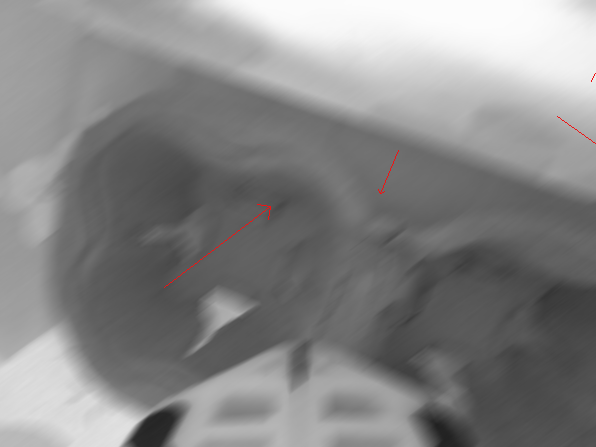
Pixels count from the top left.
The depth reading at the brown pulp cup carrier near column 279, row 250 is 0.166 m.
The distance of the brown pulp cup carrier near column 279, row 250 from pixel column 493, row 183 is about 0.092 m.
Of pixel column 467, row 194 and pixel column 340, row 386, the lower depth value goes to pixel column 340, row 386.
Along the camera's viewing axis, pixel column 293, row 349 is 0.087 m out.
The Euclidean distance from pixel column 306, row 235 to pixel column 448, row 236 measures 0.068 m.
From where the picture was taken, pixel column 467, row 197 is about 0.147 m away.
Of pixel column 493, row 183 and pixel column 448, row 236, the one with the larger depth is pixel column 493, row 183.
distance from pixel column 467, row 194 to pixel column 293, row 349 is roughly 0.101 m
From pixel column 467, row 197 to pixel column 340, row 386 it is 0.106 m.
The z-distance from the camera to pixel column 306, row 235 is 0.157 m.
